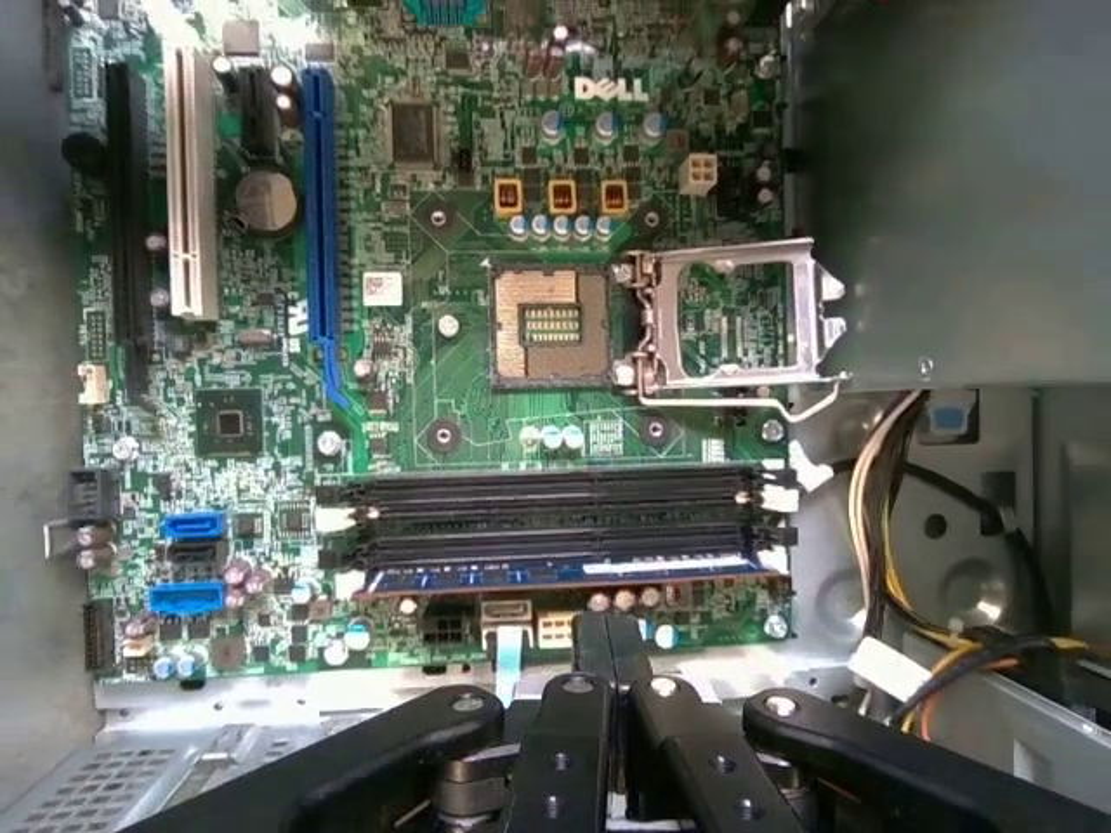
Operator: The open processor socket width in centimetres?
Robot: Close to 4.0 centimeters.
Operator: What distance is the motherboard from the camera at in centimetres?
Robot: Estimated at 23.7 centimeters.
